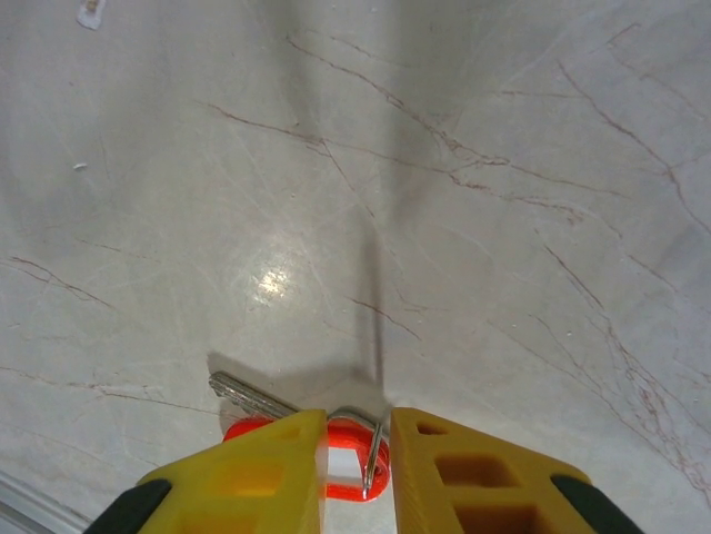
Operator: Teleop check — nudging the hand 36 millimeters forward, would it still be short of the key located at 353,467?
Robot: No
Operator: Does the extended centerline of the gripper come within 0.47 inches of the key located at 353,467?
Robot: No
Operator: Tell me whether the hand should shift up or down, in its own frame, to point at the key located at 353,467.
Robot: Down
